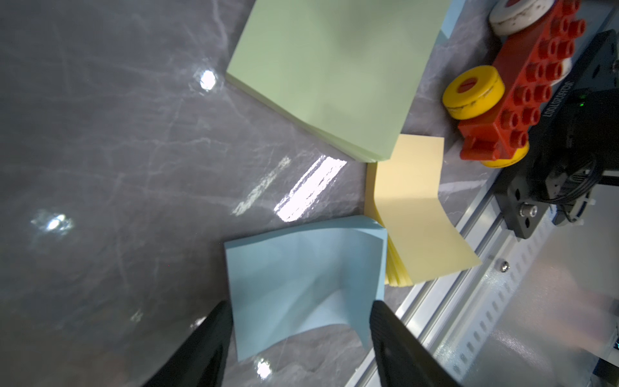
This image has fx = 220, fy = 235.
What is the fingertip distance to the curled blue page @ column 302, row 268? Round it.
approx 0.02 meters

